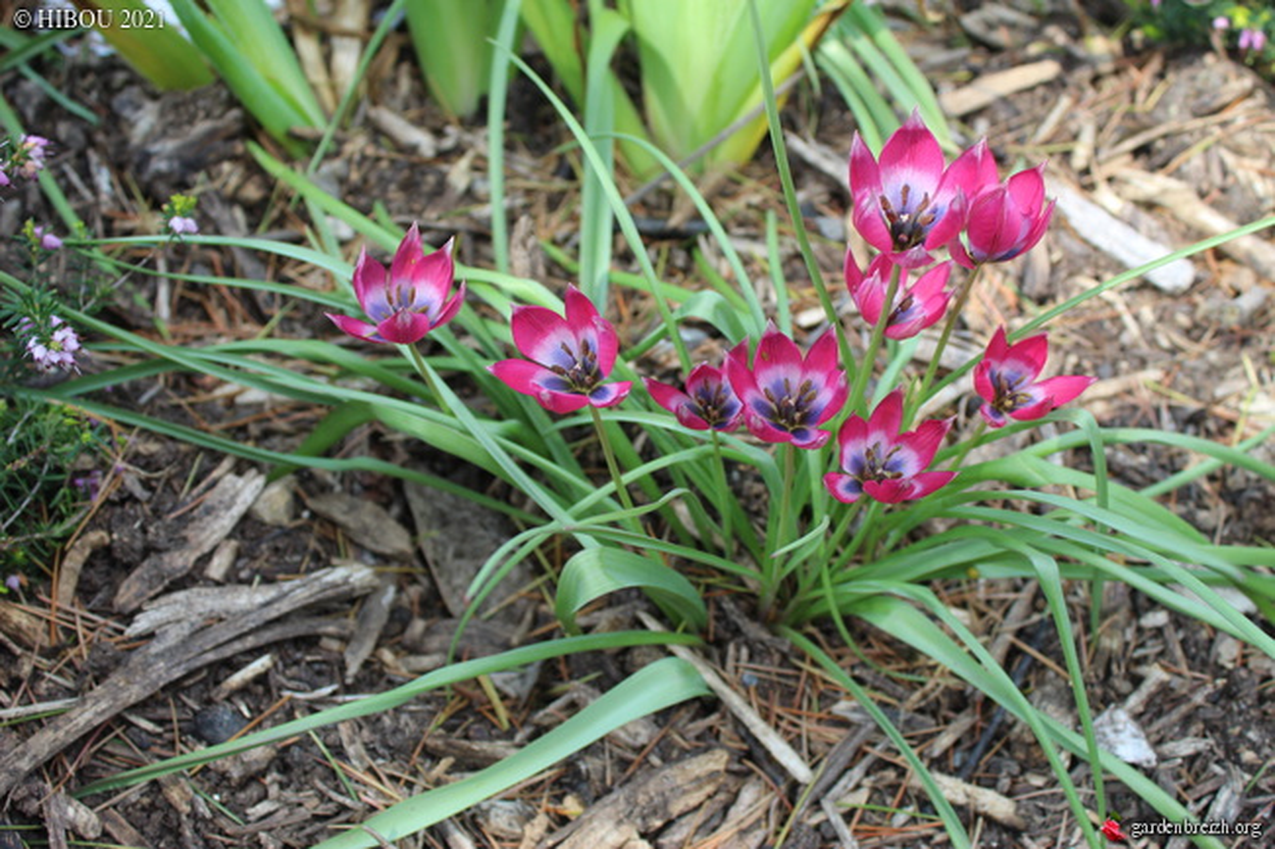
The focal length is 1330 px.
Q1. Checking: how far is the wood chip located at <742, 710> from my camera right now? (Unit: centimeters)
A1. Around 55.6 centimeters

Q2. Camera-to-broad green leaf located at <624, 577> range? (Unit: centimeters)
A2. Around 49.0 centimeters

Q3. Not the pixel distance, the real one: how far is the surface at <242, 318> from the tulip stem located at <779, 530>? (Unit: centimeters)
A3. Around 31.6 centimeters

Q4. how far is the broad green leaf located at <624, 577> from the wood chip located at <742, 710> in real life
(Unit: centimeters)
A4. Around 10.3 centimeters

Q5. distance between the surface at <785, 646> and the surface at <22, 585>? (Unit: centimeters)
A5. Around 32.2 centimeters

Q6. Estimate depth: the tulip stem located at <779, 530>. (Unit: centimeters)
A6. Around 51.1 centimeters

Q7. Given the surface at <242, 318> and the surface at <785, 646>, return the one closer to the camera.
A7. The surface at <785, 646>

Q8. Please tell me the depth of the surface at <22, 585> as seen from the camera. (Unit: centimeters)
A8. Around 55.4 centimeters

